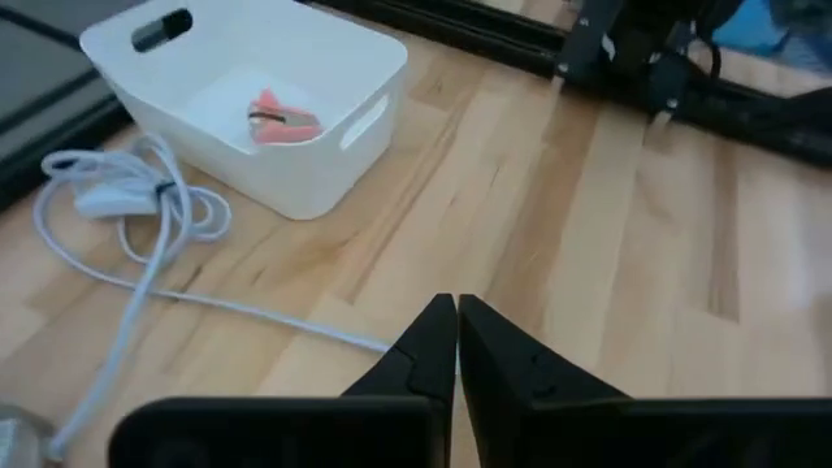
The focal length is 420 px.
(1) Which half of the photo would a careless crop have to discard to lose the white bin near (x=258, y=44), right or left?
Solution: left
(2) To push the white plug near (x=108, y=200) out of the shot without it ever being centred, should the camera turn right or left?
Solution: right
